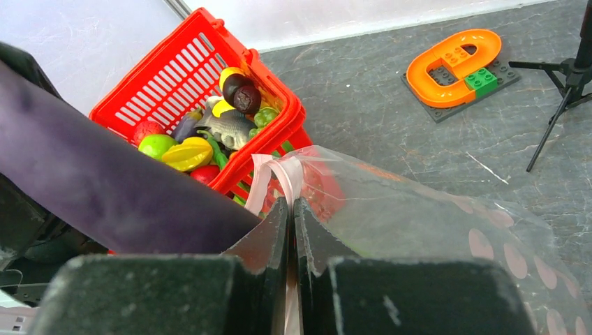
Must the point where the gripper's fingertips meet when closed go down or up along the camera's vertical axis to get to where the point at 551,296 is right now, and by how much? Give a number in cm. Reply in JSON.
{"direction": "down", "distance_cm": 11.1}

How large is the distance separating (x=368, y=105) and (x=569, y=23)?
0.309 m

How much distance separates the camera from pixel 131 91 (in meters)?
0.605

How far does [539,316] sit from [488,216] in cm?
11.1

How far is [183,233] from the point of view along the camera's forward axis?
0.132m

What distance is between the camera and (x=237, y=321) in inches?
1.32

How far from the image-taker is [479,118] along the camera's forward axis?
0.440 metres

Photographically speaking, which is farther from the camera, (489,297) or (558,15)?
(558,15)

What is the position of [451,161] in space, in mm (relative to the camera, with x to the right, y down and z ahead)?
(225, -10, 430)

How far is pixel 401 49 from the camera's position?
0.590m

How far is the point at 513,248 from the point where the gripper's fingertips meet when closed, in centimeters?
30.9

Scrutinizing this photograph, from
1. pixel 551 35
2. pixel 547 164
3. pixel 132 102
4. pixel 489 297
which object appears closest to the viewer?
pixel 489 297

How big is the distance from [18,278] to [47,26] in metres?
0.643

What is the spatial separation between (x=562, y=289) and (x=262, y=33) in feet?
2.687

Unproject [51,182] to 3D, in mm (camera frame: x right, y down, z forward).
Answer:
(-101, 6, 124)

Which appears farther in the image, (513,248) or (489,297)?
(513,248)

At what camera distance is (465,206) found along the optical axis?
1.217 ft

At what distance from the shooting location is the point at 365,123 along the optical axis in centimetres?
54.4

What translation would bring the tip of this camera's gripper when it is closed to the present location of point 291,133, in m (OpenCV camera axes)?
(-0.001, -0.051, 0.146)

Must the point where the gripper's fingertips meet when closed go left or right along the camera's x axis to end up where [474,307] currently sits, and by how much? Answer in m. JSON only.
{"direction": "right", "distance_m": 0.020}

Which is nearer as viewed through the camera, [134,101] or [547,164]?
[547,164]

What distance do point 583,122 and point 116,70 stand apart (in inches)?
36.11

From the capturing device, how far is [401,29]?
61.8 centimetres

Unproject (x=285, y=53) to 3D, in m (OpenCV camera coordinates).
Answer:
(-0.023, -0.303, 0.793)

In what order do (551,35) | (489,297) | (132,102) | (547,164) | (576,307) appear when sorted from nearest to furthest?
(489,297), (576,307), (547,164), (551,35), (132,102)

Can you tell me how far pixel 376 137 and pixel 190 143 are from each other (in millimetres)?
320

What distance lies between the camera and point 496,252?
12.80 inches
